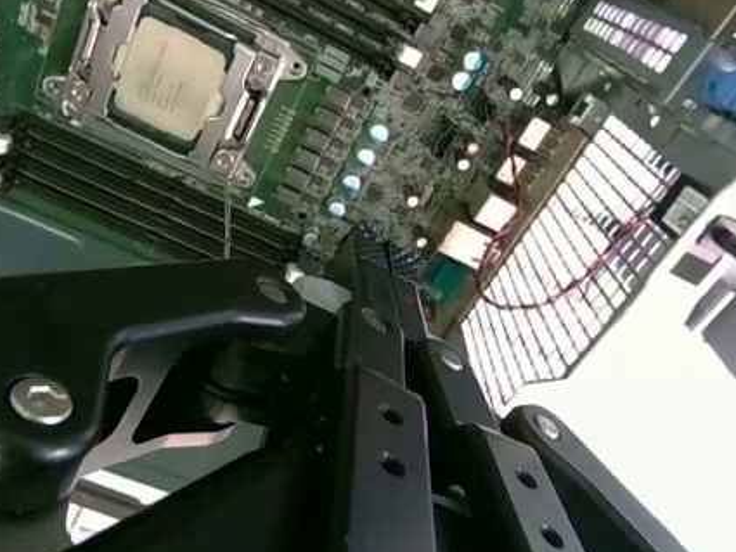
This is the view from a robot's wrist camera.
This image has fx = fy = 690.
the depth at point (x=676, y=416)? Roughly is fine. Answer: That's 43 cm.
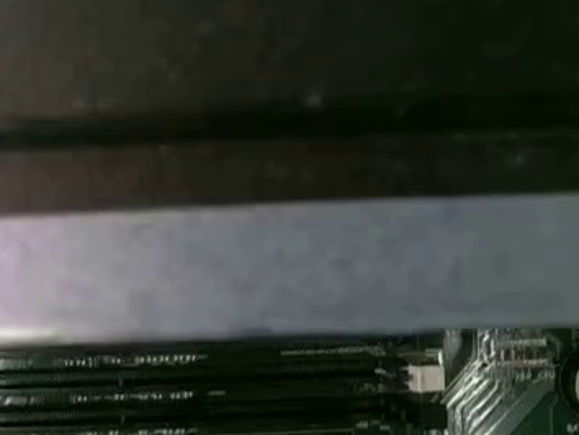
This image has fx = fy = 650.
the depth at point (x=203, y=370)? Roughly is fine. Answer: That's 18 cm.
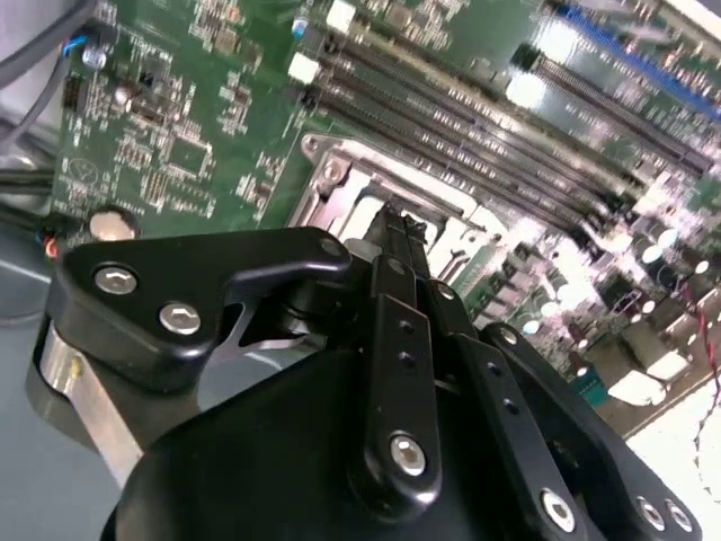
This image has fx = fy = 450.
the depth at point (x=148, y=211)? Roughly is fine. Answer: That's 21 cm.
